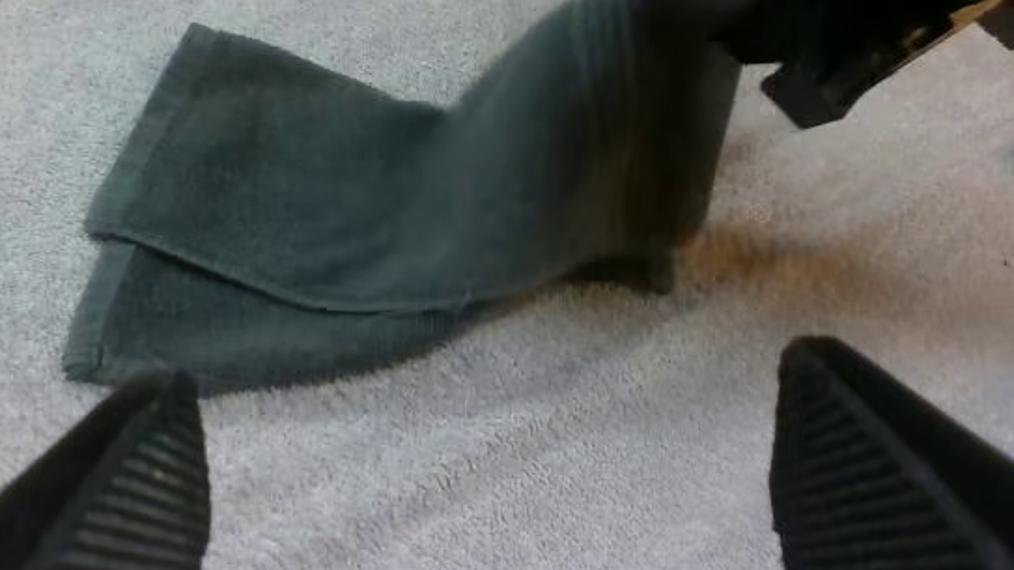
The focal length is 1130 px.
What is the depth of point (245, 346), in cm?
42.2
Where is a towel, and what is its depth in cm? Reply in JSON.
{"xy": [381, 189], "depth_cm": 48.6}
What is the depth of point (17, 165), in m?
0.452
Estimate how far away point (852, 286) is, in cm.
51.9
